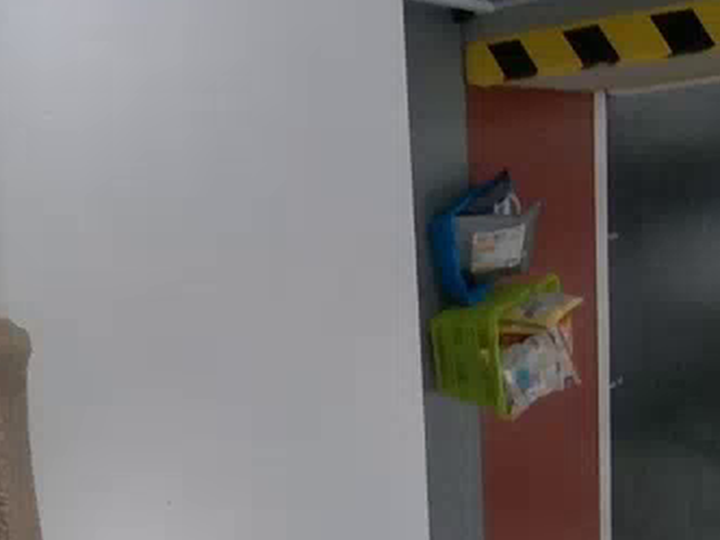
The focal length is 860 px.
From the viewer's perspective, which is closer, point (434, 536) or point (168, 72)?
point (168, 72)

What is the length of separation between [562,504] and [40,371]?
105.72 inches

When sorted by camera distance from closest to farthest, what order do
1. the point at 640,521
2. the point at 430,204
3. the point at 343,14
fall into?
1. the point at 343,14
2. the point at 430,204
3. the point at 640,521

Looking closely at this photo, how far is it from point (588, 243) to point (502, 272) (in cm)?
86.8

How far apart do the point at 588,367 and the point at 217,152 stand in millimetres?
2697

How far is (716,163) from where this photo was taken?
4.098 meters

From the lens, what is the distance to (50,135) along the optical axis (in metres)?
0.284

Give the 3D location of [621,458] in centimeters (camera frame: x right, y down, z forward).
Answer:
(93.6, 68.6, 317.6)

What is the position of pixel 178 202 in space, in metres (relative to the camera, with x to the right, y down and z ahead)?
(-0.071, -0.027, 0.332)

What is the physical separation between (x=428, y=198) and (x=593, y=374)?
1193mm

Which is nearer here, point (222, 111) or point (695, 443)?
point (222, 111)

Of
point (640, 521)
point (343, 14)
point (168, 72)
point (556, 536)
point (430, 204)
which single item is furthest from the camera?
point (640, 521)

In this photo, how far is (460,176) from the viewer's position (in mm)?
2188

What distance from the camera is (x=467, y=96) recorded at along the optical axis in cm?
220.3

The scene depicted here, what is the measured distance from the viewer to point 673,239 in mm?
3602

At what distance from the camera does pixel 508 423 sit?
2433mm

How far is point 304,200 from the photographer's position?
0.394m

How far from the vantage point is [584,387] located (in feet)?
9.427

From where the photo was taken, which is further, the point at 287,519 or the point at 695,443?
the point at 695,443

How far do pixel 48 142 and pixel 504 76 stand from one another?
1.977m

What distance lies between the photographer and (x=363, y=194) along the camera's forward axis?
432 mm

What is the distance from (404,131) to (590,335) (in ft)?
8.446

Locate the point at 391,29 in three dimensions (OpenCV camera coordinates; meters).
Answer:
(0.015, -0.123, 0.449)
